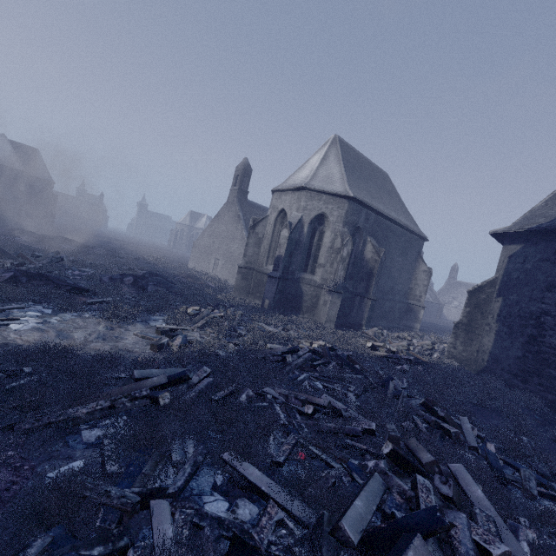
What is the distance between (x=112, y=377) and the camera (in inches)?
212

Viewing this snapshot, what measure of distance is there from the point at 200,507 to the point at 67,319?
23.8 feet

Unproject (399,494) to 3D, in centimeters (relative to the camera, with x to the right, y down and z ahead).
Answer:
(163, 292, 375)

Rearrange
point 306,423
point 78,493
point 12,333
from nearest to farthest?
point 78,493
point 306,423
point 12,333

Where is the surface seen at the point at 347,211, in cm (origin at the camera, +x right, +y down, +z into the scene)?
(397, -383, 1600)

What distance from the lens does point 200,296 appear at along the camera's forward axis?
49.6 feet

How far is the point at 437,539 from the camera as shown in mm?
3148

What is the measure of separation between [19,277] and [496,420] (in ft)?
52.5

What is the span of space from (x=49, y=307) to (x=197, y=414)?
7.23 m

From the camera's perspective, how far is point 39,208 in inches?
1847

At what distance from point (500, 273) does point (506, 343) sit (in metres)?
3.60

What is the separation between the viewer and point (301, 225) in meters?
16.0

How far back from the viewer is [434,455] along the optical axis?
16.4ft

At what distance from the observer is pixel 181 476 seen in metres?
3.45

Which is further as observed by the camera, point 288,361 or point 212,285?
point 212,285

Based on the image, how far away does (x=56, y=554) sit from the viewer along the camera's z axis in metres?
2.36

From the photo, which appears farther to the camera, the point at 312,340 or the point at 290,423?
the point at 312,340

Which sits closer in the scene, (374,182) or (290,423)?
(290,423)

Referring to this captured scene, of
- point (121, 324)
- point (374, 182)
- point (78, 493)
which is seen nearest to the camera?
point (78, 493)

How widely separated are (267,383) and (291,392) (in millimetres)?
682

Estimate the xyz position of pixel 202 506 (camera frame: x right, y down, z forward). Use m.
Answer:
(-0.89, 2.71, 3.29)

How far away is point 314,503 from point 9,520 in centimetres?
321

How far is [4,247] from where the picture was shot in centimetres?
1608
